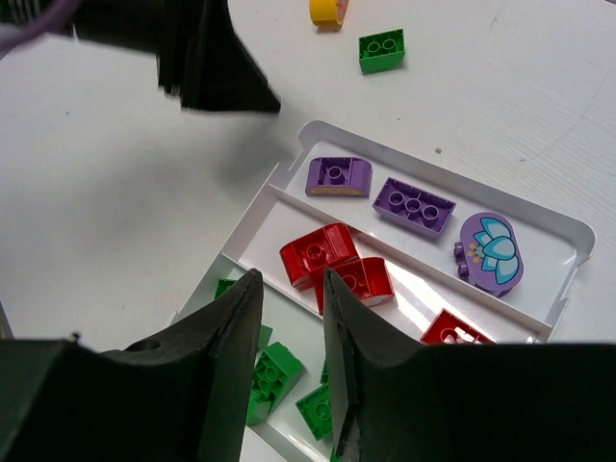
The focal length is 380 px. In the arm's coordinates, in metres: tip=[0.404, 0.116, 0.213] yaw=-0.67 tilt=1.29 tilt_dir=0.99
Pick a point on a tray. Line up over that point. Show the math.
Tray: pixel (554, 241)
Going straight down, the gripper lands at: (363, 339)
Error right in the picture ≈ 0.159 m
Error up in the picture ≈ 0.071 m
Picture right, in the arm's axes = (cos(yaw), sin(yaw)) = (cos(-0.67), sin(-0.67)) = (0.784, -0.621)
Picture up, in the arm's axes = (-sin(yaw), cos(yaw)) = (0.621, 0.784)
Move = error right × picture right + error up × picture up = 0.159 × (0.784, -0.621) + 0.071 × (0.621, 0.784) = (0.169, -0.043) m
Goal = tip + move = (0.404, 0.116) + (0.169, -0.043) = (0.573, 0.073) m
Length of the move = √(0.169² + (-0.043)²) = 0.174 m
Lined up already (within 0.02 m)? 0.174 ≥ 0.02, so no
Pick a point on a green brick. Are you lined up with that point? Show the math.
Green brick: pixel (381, 50)
Going straight down, the gripper lands at: (363, 339)
Error right in the picture ≈ 0.037 m
Error up in the picture ≈ 0.297 m
Picture right, in the arm's axes = (cos(yaw), sin(yaw)) = (cos(-0.67), sin(-0.67)) = (0.784, -0.621)
Picture up, in the arm's axes = (-sin(yaw), cos(yaw)) = (0.621, 0.784)
Move = error right × picture right + error up × picture up = 0.037 × (0.784, -0.621) + 0.297 × (0.621, 0.784) = (0.213, 0.210) m
Goal = tip + move = (0.404, 0.116) + (0.213, 0.210) = (0.617, 0.326) m
Length of the move = √(0.213² + 0.210²) = 0.299 m
Lined up (within 0.02 m)? 0.299 ≥ 0.02, so no
